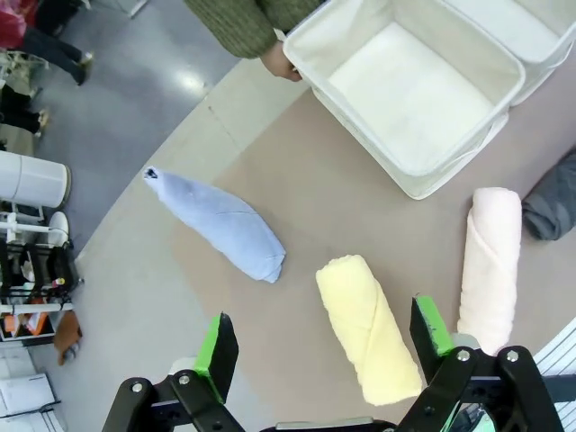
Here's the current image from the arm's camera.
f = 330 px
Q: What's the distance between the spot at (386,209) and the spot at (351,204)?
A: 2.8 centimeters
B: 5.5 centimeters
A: B
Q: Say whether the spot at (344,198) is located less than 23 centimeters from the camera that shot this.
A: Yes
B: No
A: B
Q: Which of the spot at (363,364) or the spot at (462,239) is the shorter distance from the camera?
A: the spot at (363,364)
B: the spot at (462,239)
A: A
